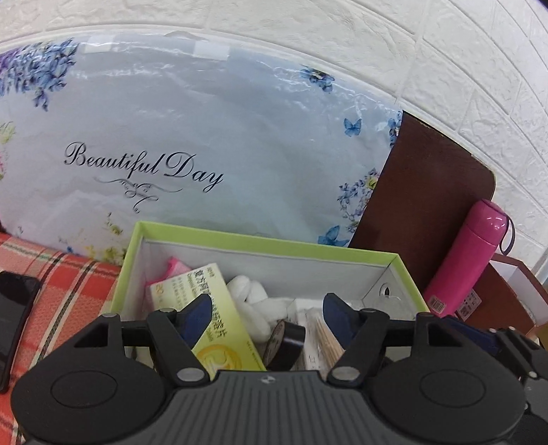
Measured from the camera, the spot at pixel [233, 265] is twenty-five centimetres away.
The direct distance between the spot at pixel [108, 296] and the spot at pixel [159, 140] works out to seventeen centimetres.
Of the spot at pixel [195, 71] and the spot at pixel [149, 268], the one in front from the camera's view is the spot at pixel [195, 71].
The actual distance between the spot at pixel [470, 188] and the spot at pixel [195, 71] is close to thirty-five centimetres.
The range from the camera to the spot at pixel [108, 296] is twenty-three centimetres.
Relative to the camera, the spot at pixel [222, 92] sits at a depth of twenty centimetres.
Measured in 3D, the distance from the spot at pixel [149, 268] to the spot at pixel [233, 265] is eight centimetres.
